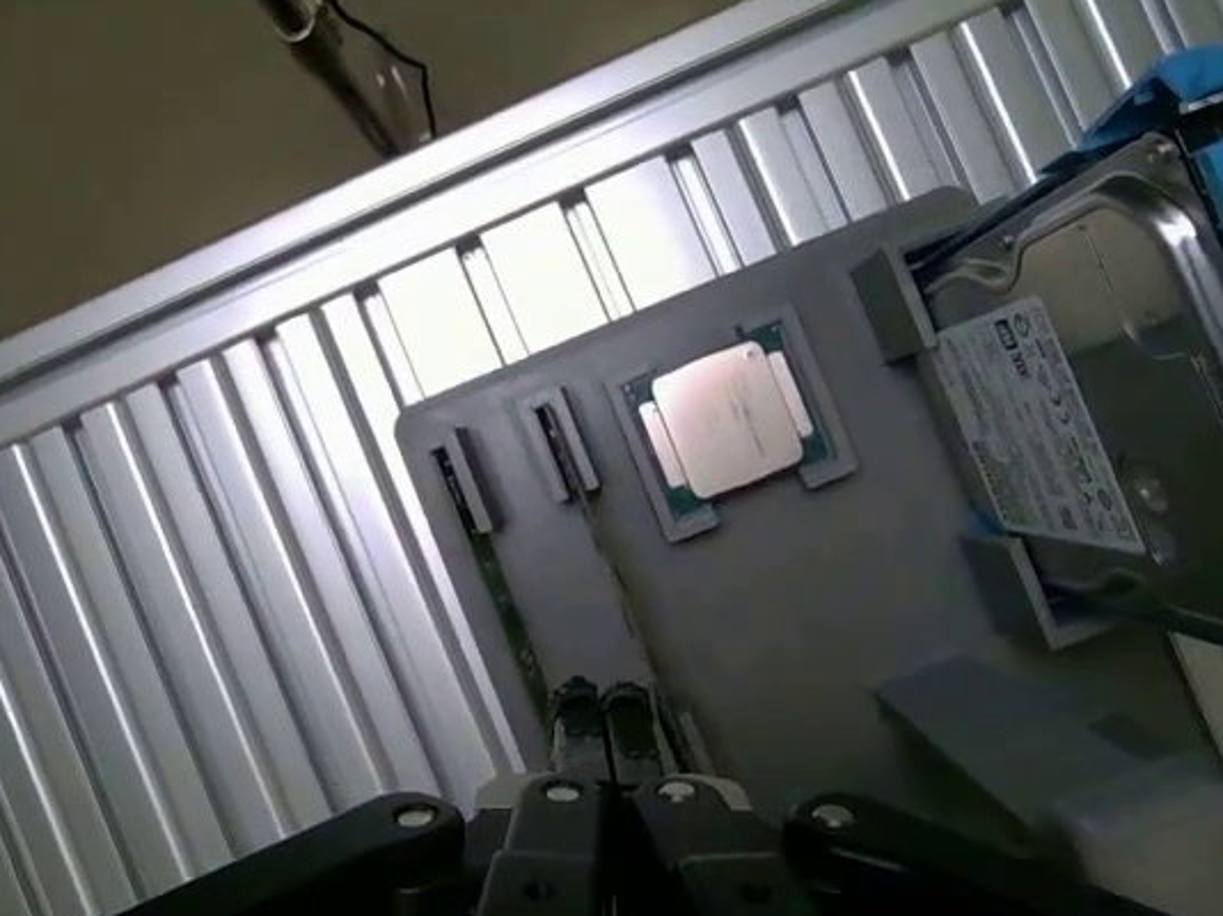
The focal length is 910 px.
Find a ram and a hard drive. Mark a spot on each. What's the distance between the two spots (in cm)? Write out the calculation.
Ram: pixel (511, 628), depth ≈ 30.3 cm
Hard drive: pixel (1082, 415), depth ≈ 19.8 cm
Offset in the image plane ≈ 14.4 cm
Depth offset = 30.3 − 19.8 = 10.5 cm
Straight-line distance = √(offset in the image plane² + depth offset²) = √(14.4² + 10.5²) = 17.8 cm
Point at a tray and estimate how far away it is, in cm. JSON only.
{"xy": [779, 614], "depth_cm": 29.6}
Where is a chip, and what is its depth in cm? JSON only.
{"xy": [729, 415], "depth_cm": 28.5}
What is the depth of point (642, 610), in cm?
30.0
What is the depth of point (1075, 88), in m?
0.298
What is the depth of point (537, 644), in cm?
30.3
